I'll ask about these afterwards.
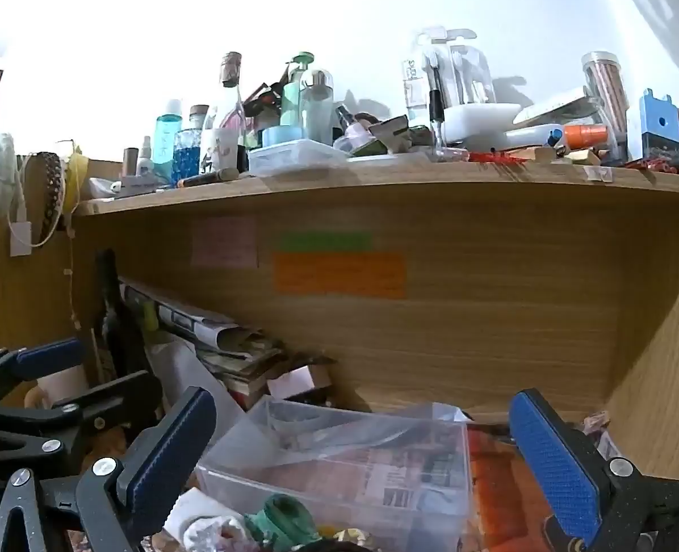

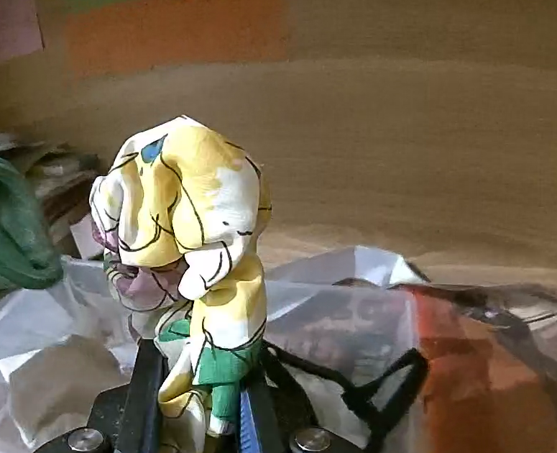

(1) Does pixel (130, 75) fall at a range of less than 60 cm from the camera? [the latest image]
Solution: yes
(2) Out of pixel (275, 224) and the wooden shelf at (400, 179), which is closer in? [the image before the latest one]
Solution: the wooden shelf at (400, 179)
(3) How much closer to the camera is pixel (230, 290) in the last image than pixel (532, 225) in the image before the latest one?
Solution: 30.8 cm
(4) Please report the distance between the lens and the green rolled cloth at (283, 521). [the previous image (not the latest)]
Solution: approx. 21.9 cm
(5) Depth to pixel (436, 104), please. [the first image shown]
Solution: approx. 38.1 cm
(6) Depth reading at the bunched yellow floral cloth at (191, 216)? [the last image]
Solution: approx. 9.6 cm
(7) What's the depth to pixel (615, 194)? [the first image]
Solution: approx. 23.2 cm
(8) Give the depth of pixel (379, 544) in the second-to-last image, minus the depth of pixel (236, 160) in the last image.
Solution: 15.0 cm
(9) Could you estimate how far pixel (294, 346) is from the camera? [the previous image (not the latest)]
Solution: approx. 55.2 cm
